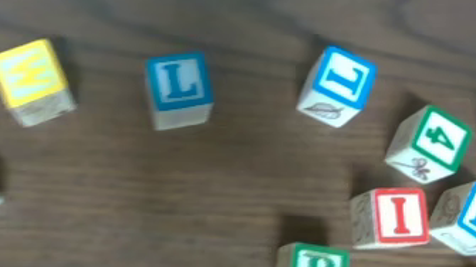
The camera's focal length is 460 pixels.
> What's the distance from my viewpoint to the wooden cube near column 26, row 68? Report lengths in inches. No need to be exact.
9 inches
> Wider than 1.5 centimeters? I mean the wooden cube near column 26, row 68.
Yes
